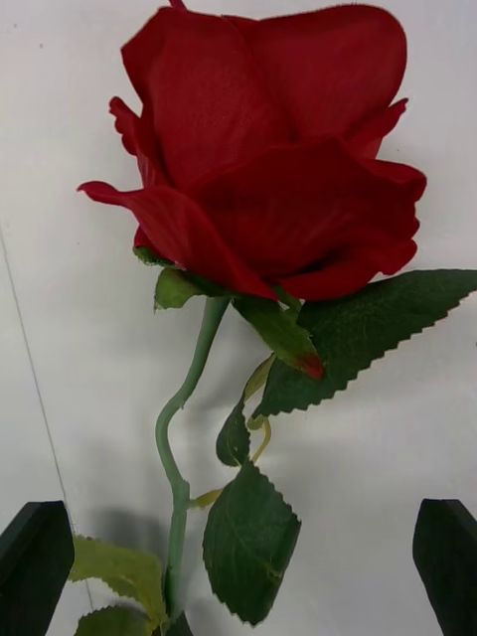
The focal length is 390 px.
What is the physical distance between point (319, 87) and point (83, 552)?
0.524 feet

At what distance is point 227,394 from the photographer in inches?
5.92

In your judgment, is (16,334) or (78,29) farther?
(16,334)

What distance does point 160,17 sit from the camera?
0.074 m

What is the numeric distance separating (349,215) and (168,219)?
38 millimetres

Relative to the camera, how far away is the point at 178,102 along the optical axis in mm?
77

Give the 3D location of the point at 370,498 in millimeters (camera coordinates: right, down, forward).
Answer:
(54, 71, 153)

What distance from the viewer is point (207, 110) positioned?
2.86 inches

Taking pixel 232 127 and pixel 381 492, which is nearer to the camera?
pixel 232 127

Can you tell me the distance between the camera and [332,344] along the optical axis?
9.6cm

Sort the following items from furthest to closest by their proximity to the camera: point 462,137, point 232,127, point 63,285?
point 63,285 > point 462,137 > point 232,127

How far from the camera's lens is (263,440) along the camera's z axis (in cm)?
15.3

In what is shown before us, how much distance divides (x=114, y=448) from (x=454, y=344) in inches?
5.39

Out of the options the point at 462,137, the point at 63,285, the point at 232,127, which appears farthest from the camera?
the point at 63,285

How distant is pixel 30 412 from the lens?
16.1 centimetres

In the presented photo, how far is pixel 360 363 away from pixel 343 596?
0.428 feet

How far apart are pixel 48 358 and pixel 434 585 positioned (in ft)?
0.477

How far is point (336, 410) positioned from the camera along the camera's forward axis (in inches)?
5.83

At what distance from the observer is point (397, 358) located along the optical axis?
5.60 inches

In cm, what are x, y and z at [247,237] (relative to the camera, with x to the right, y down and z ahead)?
(0.3, -1.8, 8.4)

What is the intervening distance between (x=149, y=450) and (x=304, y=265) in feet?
0.342

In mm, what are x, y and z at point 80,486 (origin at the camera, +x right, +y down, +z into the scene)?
(-65, 71, 164)

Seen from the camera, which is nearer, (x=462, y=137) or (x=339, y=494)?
(x=462, y=137)
